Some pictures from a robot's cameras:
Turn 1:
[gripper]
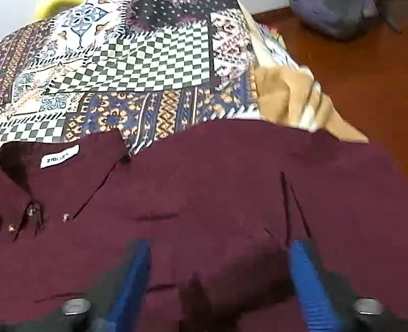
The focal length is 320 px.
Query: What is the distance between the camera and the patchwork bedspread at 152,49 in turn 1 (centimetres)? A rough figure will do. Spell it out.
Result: fifty-four centimetres
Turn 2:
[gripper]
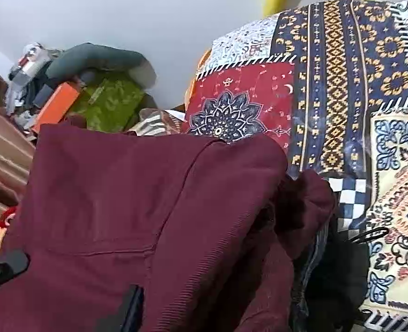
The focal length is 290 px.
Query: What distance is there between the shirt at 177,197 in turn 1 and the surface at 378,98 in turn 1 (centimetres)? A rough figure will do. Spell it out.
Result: one hundred three centimetres
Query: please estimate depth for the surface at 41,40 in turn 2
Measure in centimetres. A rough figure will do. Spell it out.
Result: one hundred thirty-seven centimetres
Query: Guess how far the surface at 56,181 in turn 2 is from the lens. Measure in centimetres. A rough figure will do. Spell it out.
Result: twenty-one centimetres
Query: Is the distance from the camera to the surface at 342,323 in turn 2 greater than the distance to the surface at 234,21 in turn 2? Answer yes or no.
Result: no
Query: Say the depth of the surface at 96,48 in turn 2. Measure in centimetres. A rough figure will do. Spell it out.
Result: one hundred twenty-three centimetres
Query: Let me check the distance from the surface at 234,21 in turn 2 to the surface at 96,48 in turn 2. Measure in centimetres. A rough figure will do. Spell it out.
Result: sixty-four centimetres
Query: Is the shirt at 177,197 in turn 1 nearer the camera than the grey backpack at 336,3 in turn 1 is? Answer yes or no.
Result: yes
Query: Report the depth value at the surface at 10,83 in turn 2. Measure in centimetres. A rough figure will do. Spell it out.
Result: one hundred thirty-eight centimetres
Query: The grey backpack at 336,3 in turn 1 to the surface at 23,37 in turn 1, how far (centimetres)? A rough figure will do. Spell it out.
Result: one hundred eighteen centimetres
